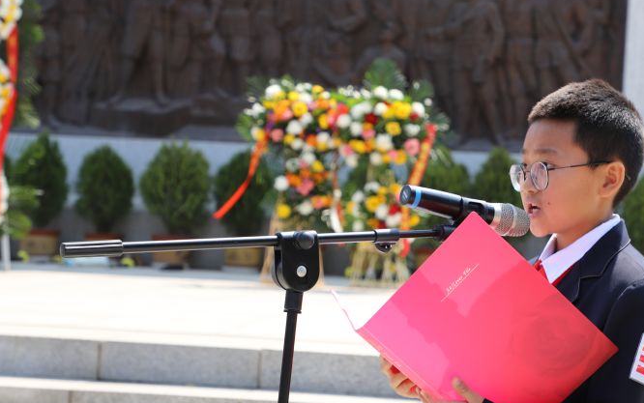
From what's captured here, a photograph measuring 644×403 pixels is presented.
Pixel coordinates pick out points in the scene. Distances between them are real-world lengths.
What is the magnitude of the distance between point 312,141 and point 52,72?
5389 millimetres

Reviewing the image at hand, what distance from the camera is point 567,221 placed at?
6.02 feet

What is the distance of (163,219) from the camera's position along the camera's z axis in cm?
1131

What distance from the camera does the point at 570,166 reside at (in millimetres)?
1813

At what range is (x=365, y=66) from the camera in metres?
11.8

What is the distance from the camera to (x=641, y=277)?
1688 mm

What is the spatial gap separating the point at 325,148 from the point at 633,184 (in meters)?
6.50

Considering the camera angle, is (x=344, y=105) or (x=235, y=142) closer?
(x=344, y=105)

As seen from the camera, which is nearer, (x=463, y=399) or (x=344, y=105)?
(x=463, y=399)

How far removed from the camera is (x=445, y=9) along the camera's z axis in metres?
11.8

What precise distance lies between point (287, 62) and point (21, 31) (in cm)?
355

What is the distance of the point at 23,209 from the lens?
10.7 meters

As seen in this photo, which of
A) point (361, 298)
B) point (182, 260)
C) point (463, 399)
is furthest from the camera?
point (182, 260)

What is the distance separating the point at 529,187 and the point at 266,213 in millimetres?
9404

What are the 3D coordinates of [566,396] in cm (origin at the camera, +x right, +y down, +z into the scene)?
(44, 35, 169)

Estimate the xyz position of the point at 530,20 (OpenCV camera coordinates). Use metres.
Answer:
(2.50, -2.17, 11.48)

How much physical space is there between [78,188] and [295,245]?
32.4 feet

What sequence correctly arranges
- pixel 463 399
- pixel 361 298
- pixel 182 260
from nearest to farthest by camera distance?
pixel 463 399 → pixel 361 298 → pixel 182 260

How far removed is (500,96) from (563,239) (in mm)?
10088

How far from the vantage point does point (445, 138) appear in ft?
38.1

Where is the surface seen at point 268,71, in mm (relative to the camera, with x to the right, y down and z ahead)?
(-674, -1631, 12135)

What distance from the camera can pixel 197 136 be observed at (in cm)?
1221

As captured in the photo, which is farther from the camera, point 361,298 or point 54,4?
point 54,4
